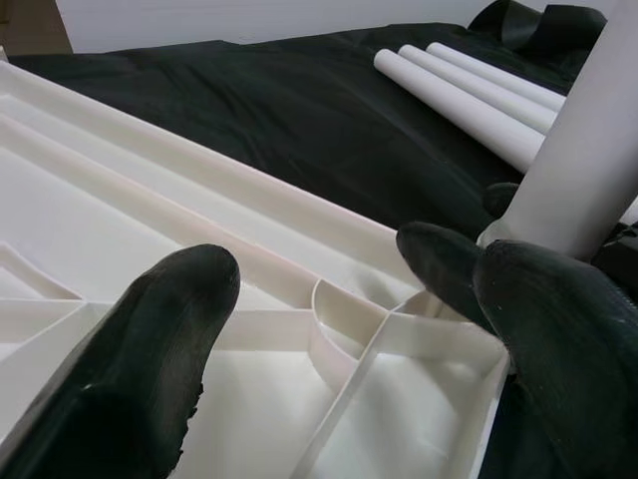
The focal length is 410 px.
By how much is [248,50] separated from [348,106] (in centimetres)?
18.8

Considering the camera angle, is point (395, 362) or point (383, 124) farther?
point (383, 124)

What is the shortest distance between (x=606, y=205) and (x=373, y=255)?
110 mm

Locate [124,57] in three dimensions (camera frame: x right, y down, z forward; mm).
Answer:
(-236, -213, 465)

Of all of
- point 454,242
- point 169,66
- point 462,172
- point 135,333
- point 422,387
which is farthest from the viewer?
point 169,66

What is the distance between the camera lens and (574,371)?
6.7 centimetres

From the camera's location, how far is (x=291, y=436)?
0.554 ft

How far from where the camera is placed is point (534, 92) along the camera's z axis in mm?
433

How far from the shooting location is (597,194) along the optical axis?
141mm

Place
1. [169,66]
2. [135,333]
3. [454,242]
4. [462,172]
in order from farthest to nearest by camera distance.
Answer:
[169,66], [462,172], [454,242], [135,333]

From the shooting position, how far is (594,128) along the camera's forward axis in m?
0.135

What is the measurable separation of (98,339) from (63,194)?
243 millimetres

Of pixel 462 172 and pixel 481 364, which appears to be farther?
pixel 462 172

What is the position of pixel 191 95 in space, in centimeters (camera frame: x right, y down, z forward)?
(-14.2, -15.3, 42.4)

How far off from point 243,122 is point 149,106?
0.099 m

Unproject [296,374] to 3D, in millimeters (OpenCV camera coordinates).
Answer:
(-13, 63, 188)

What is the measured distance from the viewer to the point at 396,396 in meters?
0.178

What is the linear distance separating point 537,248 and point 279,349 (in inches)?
5.40

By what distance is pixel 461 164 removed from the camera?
37.2 centimetres

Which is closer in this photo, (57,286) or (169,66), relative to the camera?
(57,286)

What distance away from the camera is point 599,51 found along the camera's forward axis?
13.5 cm

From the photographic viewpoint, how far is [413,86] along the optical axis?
0.449 meters

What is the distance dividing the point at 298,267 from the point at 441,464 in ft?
0.342
